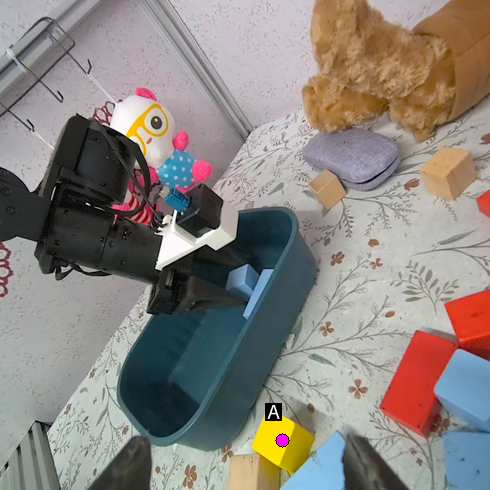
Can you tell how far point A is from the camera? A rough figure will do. 23 cm
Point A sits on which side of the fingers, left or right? Right
